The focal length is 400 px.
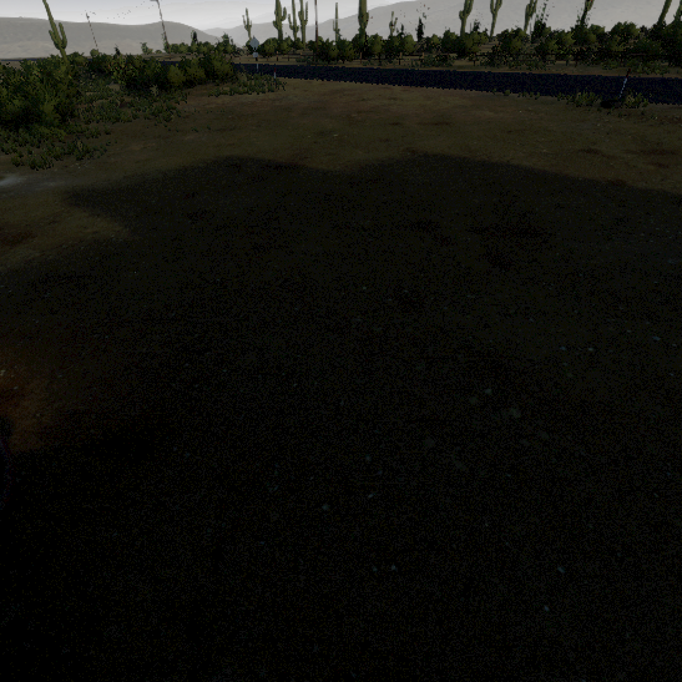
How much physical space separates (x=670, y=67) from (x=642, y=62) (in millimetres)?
1616

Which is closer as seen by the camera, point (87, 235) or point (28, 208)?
point (87, 235)

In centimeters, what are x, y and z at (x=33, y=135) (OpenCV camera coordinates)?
(-1388, -925, 1758)

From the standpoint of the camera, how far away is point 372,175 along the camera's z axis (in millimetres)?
10663

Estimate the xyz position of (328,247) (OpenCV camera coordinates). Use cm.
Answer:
(-24, -167, 719)

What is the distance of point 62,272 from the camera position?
263 inches

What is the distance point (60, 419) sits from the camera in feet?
12.8

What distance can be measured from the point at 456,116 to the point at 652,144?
6929mm

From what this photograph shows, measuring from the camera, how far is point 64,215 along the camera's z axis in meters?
9.03

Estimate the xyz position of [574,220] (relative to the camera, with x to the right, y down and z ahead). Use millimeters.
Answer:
(4376, -2271, 7797)

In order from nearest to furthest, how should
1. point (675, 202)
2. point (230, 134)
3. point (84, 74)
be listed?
point (675, 202), point (230, 134), point (84, 74)

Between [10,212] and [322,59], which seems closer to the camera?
[10,212]

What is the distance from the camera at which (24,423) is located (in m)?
3.83

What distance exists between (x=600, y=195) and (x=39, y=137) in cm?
2078

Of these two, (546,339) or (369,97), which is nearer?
(546,339)

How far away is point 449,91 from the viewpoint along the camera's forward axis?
21.2 m

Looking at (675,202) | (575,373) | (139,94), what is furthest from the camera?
(139,94)

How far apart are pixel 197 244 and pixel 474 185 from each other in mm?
6519

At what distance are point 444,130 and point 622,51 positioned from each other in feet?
65.1

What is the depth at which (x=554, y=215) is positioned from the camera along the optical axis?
803 cm

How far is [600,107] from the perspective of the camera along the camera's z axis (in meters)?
16.1

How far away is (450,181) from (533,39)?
6382 centimetres

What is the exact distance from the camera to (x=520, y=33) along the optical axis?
200 ft
